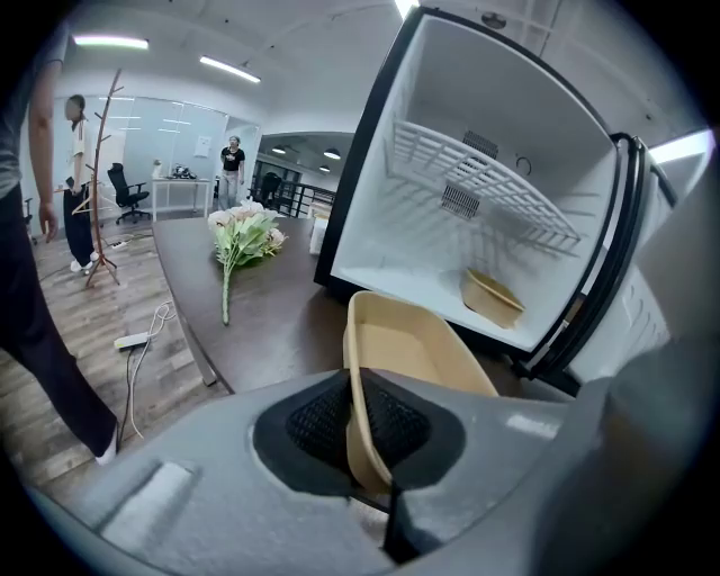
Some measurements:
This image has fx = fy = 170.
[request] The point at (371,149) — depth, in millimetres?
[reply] about 159 millimetres
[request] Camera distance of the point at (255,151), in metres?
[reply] about 3.187 metres
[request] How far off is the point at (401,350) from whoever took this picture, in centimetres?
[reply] about 16.9 centimetres
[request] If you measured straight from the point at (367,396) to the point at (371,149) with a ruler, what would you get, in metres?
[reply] about 0.232 metres
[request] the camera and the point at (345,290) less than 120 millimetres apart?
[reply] no
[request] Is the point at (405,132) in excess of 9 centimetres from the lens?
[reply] yes
